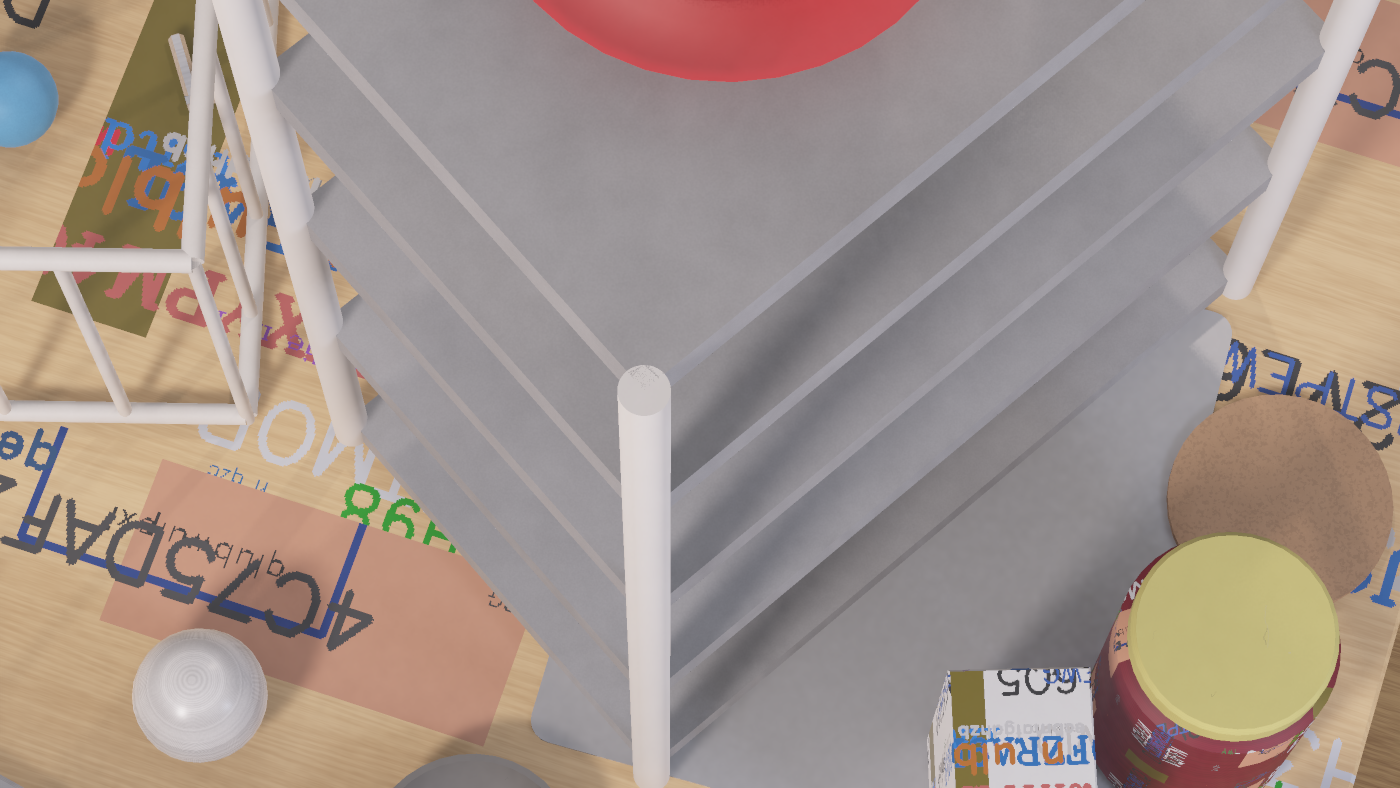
range to the jar at (1214,666) (feet): 4.9
the coaster at (1286,485)–the ball at (199,695) distance (feet): 1.6
pixel (960,341) distance from lens (feet): 4.6
depth of the ball at (199,695) (feet): 5.2
dist the jar at (1214,666) to pixel (960,341) (feet): 0.6
point-to-point distance pixel (855,617)–pixel (1155,305) (feet): 0.6
depth at the coaster at (1286,485) (feet): 5.5
pixel (1258,126) or pixel (1245,597) nearer camera: pixel (1245,597)
